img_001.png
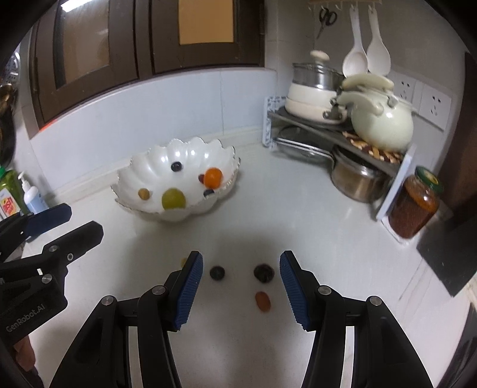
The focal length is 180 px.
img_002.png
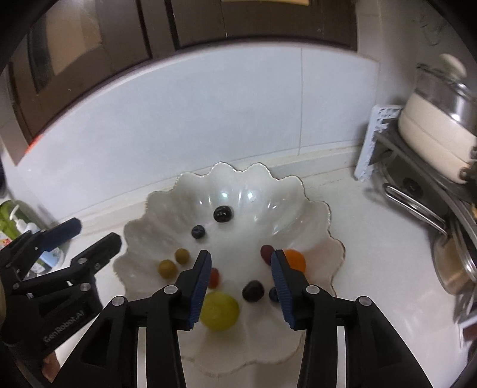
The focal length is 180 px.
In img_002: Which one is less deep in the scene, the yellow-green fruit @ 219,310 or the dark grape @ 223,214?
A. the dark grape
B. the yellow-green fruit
B.
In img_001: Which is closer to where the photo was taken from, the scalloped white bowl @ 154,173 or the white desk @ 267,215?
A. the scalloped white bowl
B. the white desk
B.
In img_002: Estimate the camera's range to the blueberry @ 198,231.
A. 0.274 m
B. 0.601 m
A.
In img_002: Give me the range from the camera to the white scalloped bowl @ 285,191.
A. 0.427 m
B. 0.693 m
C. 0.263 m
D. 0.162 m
C.
